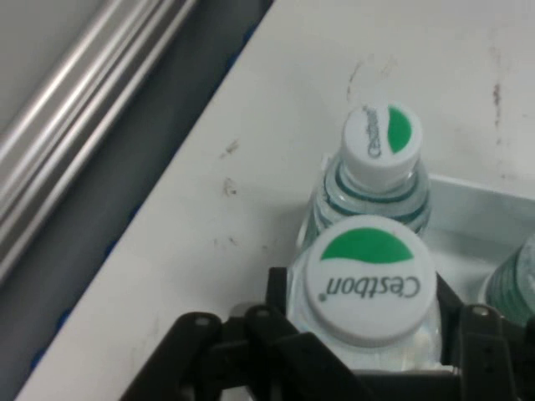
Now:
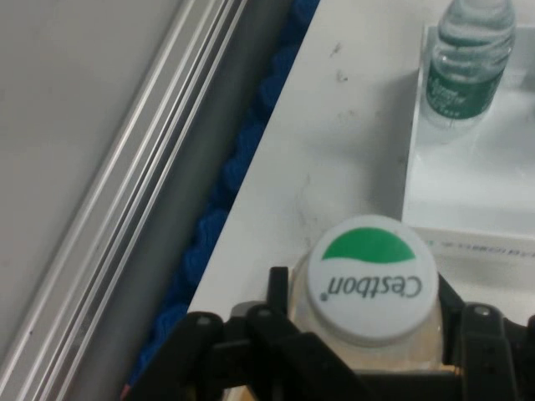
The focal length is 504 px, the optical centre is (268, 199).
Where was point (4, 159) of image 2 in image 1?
out of view
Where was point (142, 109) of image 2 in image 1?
out of view
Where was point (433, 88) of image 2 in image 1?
hidden
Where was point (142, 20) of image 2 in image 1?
[5, 64]
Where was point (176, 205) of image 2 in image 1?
[28, 296]
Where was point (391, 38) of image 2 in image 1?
[302, 146]
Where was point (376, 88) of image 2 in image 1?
[269, 212]
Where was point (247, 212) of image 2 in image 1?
[62, 363]
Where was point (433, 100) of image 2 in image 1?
hidden
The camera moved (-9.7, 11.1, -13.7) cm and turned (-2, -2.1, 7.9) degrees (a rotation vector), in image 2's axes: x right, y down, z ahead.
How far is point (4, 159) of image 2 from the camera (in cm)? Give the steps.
In image 1: out of view, so can't triangulate
Depth ≈ 51.7 cm
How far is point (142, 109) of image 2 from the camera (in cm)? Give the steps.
In image 1: out of view, so can't triangulate
Depth ≈ 63.8 cm
